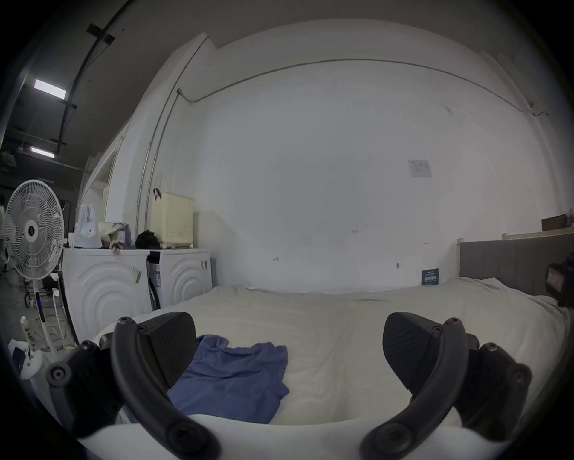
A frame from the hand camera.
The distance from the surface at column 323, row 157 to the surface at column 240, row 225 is 3.2 ft.
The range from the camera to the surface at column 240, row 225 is 5.0 ft.
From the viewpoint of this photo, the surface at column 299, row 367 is 1.3 ft away.
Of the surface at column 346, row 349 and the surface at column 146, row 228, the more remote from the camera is the surface at column 146, row 228.
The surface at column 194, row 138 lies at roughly 6.1 ft from the camera.
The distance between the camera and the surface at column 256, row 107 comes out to 5.3 ft.
